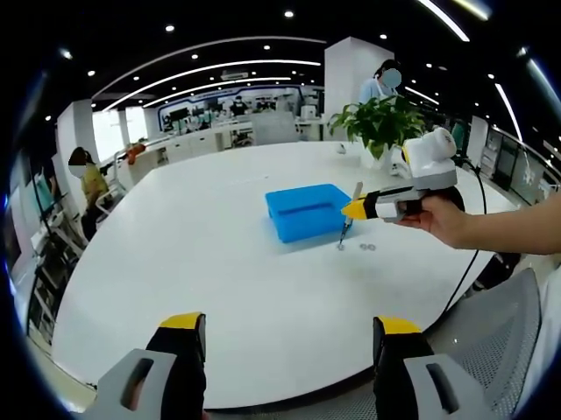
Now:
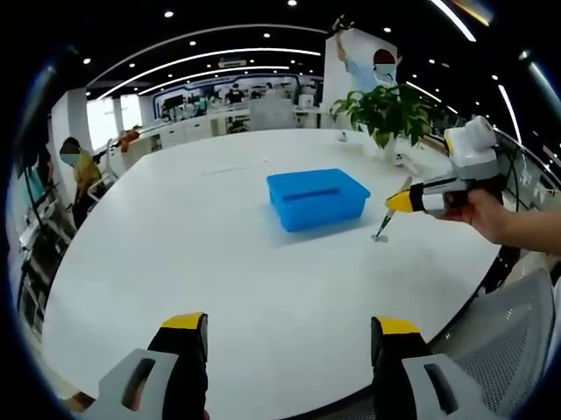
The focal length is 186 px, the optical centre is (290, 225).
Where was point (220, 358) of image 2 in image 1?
[222, 350]
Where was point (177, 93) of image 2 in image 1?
[181, 105]
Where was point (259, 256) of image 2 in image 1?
[258, 265]
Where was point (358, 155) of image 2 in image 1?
[355, 167]
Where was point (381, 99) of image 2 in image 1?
[375, 111]
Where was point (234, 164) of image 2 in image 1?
[237, 179]
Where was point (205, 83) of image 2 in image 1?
[209, 95]
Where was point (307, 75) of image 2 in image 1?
[309, 85]
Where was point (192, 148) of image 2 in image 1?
[197, 163]
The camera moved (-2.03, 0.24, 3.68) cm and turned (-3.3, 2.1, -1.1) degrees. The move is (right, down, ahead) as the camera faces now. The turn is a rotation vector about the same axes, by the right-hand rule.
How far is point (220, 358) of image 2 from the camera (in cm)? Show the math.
Match in image 1: (222, 350)
Lens distortion: too large to triangulate
Estimated depth ~ 15.1 cm
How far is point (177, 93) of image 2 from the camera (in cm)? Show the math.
Match in image 1: (181, 105)
Lens distortion: too large to triangulate
Estimated depth ~ 338.4 cm
